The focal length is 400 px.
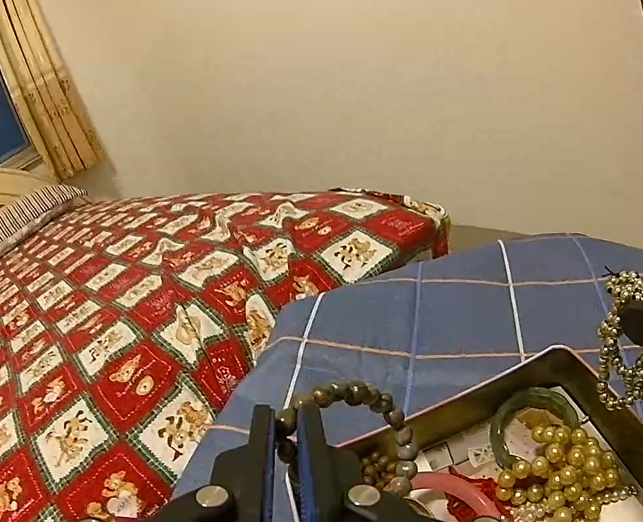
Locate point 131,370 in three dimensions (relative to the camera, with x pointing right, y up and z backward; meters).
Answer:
(-0.200, -0.113, -0.379)

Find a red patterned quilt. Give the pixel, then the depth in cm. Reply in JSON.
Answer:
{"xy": [82, 373], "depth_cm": 39.5}

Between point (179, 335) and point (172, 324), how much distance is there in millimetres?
25

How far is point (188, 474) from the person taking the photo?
0.848ft

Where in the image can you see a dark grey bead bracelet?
(363, 396)

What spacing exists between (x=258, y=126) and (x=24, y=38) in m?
1.41

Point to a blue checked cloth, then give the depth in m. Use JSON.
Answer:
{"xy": [461, 307], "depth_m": 0.350}

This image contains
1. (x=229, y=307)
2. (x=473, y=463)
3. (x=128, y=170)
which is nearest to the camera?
(x=473, y=463)

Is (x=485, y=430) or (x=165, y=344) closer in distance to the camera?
(x=485, y=430)

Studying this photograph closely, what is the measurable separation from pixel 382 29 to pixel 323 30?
24.5 cm

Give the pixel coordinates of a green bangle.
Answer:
[507,425]

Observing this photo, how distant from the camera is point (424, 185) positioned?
151.7 centimetres

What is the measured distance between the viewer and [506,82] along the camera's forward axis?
111.1 centimetres

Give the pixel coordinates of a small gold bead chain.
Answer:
(631, 360)

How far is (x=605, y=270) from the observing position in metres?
0.34

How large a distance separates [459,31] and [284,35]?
27.73 inches

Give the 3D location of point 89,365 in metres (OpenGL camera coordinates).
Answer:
(-0.271, -0.117, -0.404)

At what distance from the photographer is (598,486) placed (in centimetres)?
15.6

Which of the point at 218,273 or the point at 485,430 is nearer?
the point at 485,430

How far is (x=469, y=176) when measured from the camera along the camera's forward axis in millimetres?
1385

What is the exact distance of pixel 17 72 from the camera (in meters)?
1.49

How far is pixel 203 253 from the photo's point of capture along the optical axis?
59.7 cm
